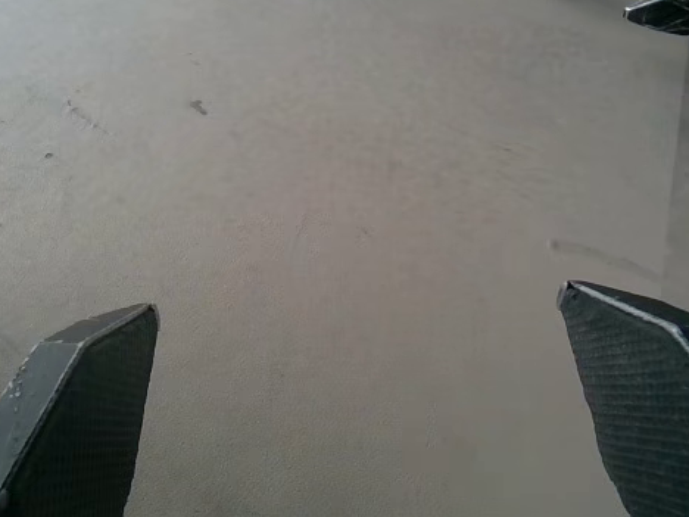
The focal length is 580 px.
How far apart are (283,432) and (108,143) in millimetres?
100

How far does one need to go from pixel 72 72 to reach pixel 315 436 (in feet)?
0.467

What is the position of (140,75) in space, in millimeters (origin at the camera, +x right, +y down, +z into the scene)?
(-68, -61, 192)

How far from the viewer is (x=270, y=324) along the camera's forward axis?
133 mm

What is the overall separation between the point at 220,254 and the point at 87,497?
8.3 cm

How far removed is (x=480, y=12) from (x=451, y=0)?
1.7 cm

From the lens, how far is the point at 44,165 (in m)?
0.150

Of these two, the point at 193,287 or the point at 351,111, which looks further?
the point at 351,111

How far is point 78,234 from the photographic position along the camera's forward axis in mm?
136

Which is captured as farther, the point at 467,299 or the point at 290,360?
the point at 467,299

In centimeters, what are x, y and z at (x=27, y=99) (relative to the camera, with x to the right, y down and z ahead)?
(-9.4, -4.7, 16.7)

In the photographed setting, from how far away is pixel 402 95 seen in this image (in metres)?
0.230

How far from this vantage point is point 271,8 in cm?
25.7

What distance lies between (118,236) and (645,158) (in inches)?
8.19

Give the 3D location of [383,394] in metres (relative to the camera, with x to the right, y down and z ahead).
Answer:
(0.009, 0.030, 0.128)

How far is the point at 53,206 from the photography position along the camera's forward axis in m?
0.141

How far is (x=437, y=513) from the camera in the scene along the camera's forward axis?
111 millimetres

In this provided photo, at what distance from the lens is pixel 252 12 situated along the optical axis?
9.76 inches

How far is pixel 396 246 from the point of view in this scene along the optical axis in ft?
0.539

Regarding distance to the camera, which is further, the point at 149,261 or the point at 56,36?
the point at 56,36

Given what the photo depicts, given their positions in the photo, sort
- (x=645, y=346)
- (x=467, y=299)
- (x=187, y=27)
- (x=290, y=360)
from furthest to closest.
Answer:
(x=187, y=27) → (x=467, y=299) → (x=290, y=360) → (x=645, y=346)

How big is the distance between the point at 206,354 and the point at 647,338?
83 millimetres

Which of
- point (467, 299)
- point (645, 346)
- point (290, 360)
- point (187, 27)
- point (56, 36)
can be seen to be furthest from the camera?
point (187, 27)
